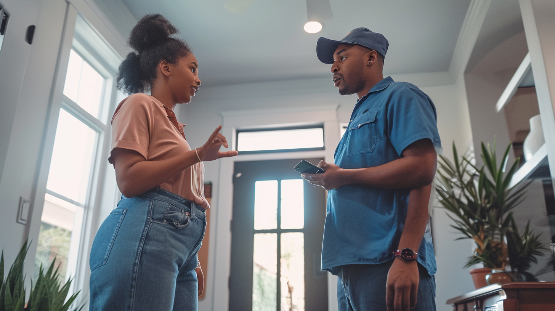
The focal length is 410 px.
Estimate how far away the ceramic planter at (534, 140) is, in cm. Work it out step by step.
Opposite edges: (539, 114), (527, 161)
Actual size ≈ 31.3 cm
Size in pixels = √((539 - 527)² + (161 - 114)²) = 49 px
Distance from the camera = focal length · actual size / size in pixels = 410 · 31.3 / 49 = 261.9 cm
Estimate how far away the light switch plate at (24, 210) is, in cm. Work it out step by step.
Opposite edges: (25, 198), (21, 223)
Actual size ≈ 13.4 cm
Size in pixels = √((25 - 21)² + (223 - 198)²) = 25 px
Distance from the camera = focal length · actual size / size in pixels = 410 · 13.4 / 25 = 219.8 cm
